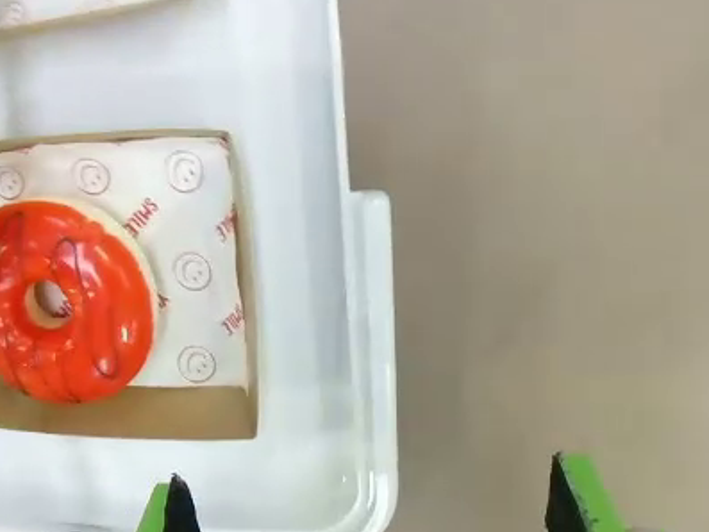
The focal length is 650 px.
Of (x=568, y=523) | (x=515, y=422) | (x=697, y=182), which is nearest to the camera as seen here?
(x=568, y=523)

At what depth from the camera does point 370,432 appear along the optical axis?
27.6cm

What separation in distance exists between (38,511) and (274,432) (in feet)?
0.48

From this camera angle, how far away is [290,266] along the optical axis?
0.27 metres

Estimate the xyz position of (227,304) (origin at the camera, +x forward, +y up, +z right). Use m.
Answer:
(0.276, -0.016, -0.055)

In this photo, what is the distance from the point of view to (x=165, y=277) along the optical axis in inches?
10.78

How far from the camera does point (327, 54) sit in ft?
0.78

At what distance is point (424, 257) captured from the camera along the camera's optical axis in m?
0.28

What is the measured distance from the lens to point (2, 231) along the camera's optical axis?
0.24 metres

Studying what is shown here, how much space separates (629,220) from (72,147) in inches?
9.71

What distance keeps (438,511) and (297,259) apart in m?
0.16

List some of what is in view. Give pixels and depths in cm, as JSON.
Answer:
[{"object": "round red-iced donut", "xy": [54, 304], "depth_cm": 25.8}]

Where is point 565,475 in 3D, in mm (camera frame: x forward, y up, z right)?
(125, -43, 44)

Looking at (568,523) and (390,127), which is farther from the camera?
(390,127)

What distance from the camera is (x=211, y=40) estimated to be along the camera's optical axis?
9.52 inches

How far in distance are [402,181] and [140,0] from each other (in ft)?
0.43

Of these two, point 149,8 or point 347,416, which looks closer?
point 149,8

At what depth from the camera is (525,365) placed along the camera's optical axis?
0.967 ft
